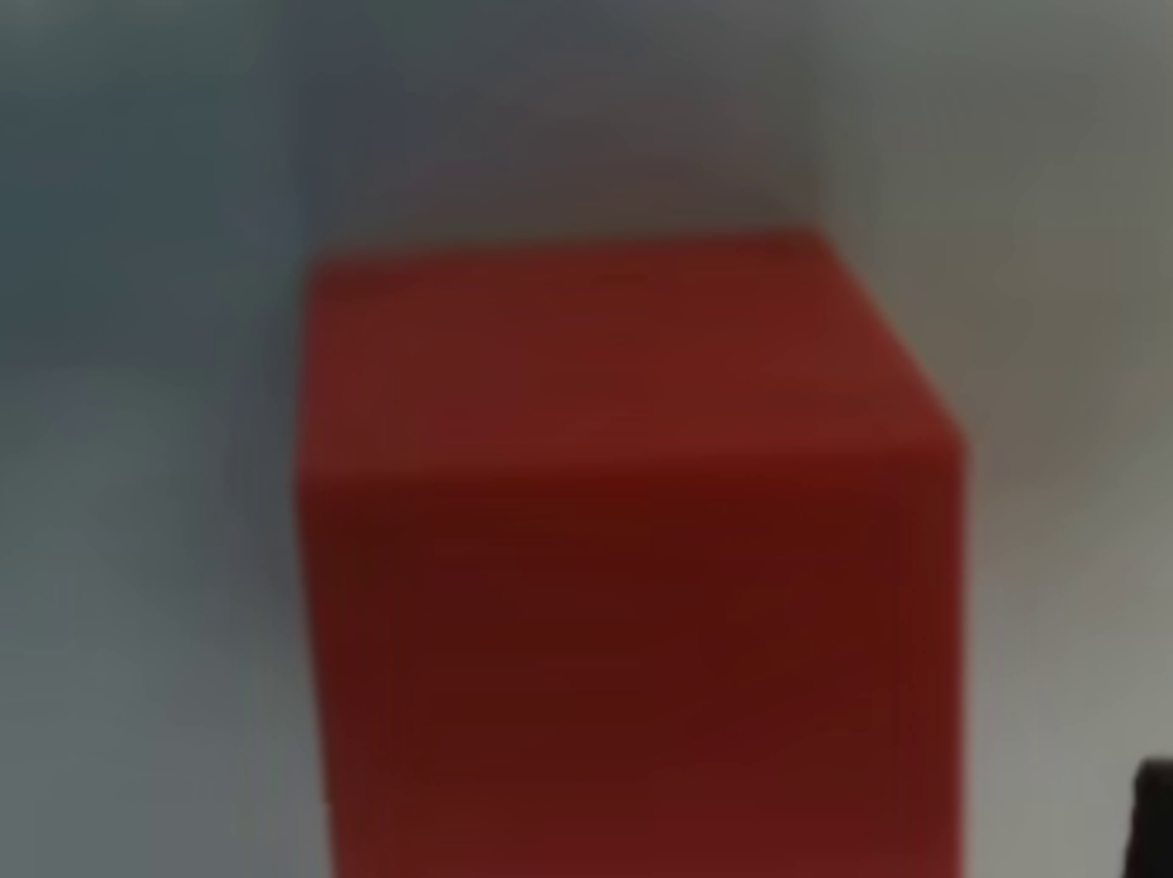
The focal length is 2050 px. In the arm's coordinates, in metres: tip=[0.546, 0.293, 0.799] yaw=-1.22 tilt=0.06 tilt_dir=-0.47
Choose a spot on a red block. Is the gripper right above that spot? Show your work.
Red block: at (622, 622)
Going straight down, the gripper lands at: (504, 795)
Error right in the image ~ 0.006 m
Error up in the image ~ 0.012 m
Image right, in the arm's axes = (cos(yaw), sin(yaw)) = (cos(-1.22), sin(-1.22)) = (0.344, -0.939)
Image up, in the arm's axes = (-sin(yaw), cos(yaw)) = (0.939, 0.344)
Move = error right * image right + error up * image up = 0.006 * (0.344, -0.939) + 0.012 * (0.939, 0.344) = (0.013, -0.002) m
Target = tip + move = (0.546, 0.293) + (0.013, -0.002) = (0.559, 0.291) m
Distance to move = sqrt(0.013**2 + (-0.002)**2) = 0.013 m
Lined up (within 0.02 m)? 0.013 < 0.02, so yes
